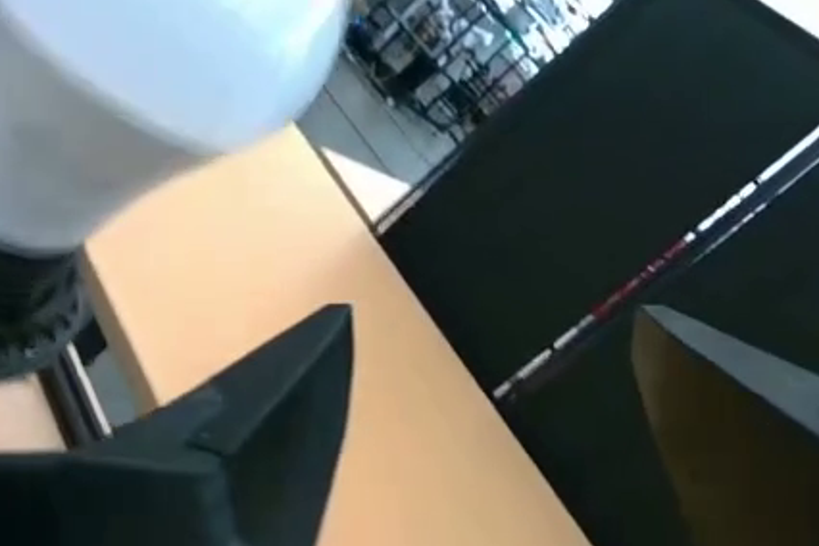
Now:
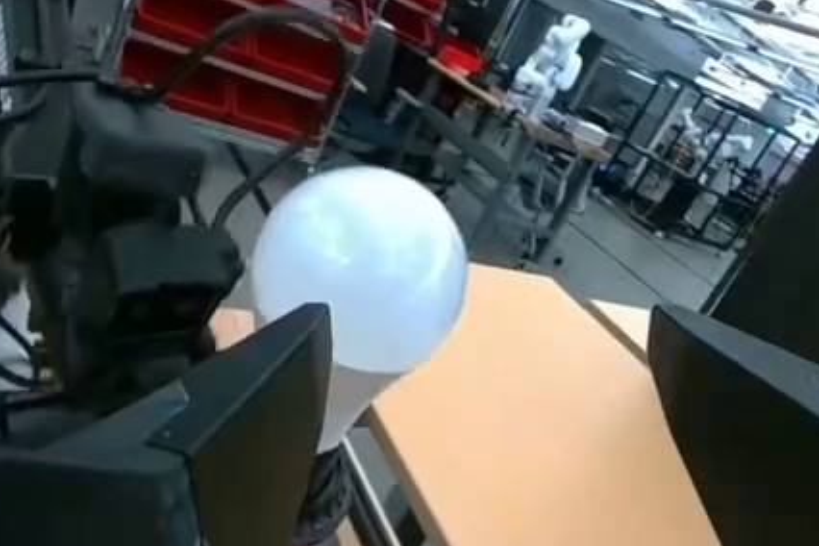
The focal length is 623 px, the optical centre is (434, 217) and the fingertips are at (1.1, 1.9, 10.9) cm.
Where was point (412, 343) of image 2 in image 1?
[242, 120]
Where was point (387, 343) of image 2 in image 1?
[203, 107]
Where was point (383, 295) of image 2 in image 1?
[215, 35]
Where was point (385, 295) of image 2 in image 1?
[218, 36]
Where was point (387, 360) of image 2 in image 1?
[198, 127]
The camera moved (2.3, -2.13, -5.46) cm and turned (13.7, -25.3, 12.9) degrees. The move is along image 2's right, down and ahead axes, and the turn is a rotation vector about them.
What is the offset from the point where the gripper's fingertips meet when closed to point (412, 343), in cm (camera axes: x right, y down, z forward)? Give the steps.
Same point in image 1: (242, 120)
Lens distortion: small
Without the rotation = (242, 120) rotated by (-13.7, 25.3, -12.9) degrees = (523, 285)
Disparity in x = 523 − 412 = 111 px
Pixels from centre = 523 − 434 = 89 px
Depth = (focal length × move right − pixels from centre × move ahead) / disparity = (623 × 2.3 − 89 × (-5.46)) / 111 = (1432.9 − (-485.94)) / 111 = 1918.84 / 111 = 17.3 cm
Right of the camera = (x − centre x) × depth / focal length = (412 − 434) × 17.3 / 623 = -0.6 cm
Down from the camera = (y − centre y) × depth / focal length = (343 − 217) × 17.3 / 623 = 3.5 cm
From the fingertips = (right, down, depth) − fingertips = (-0.6, 3.5, 17.3) − (1.1, 1.9, 10.9) = (-1.7, 1.6, 6.4) cm
Between the fingers? no
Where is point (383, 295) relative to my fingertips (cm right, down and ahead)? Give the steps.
Same point in image 1: (215, 35)
Lens distortion: small
Without the rotation = (215, 35) rotated by (-13.7, 25.3, -12.9) degrees = (485, 214)
Disparity in x = 485 − 383 = 102 px
Pixels from centre = 485 − 434 = 51 px
Depth = (focal length × move right − pixels from centre × move ahead) / disparity = (623 × 2.3 − 51 × (-5.46)) / 102 = (1432.9 − (-278.46)) / 102 = 1711.36 / 102 = 16.8 cm
Right of the camera = (x − centre x) × depth / focal length = (383 − 434) × 16.8 / 623 = -1.4 cm
Down from the camera = (y − centre y) × depth / focal length = (295 − 217) × 16.8 / 623 = 2.1 cm
From the fingertips = (right, down, depth) − fingertips = (-1.4, 2.1, 16.8) − (1.1, 1.9, 10.9) = (-2.5, 0.2, 5.9) cm
Between the fingers? no
